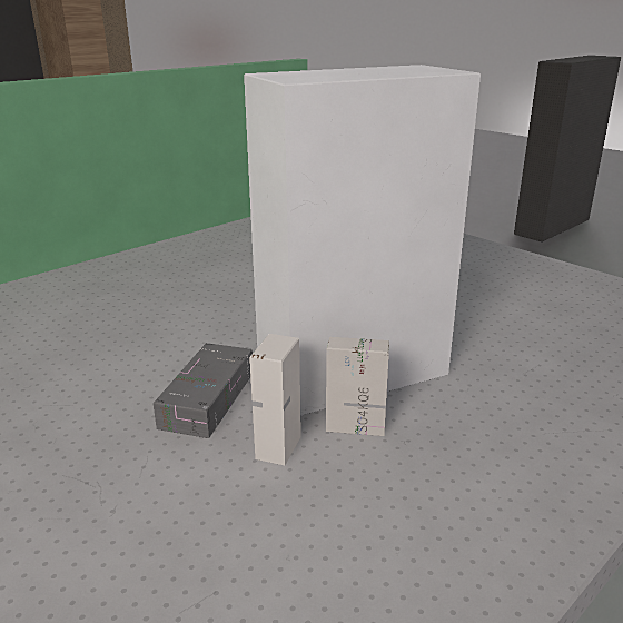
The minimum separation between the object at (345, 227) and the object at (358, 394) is 1.1 centimetres.
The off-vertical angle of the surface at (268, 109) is 0 deg.
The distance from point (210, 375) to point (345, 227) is 15.4 centimetres.
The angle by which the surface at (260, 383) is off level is 90 deg.
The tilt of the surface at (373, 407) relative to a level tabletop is 90 deg.
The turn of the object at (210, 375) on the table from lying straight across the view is 75 deg.
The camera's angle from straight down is 64 deg.
